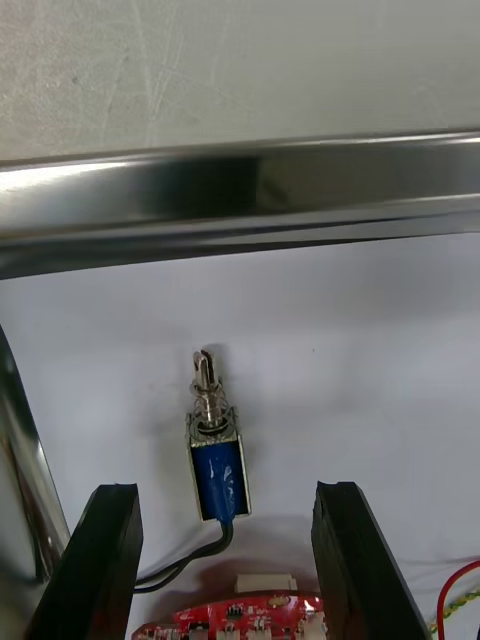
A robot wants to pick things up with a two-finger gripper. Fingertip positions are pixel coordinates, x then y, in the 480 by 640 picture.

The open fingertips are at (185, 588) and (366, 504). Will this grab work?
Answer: No

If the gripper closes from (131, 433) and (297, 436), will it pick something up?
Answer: Yes

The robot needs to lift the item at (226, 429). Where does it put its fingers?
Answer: [[150, 468], [282, 455]]

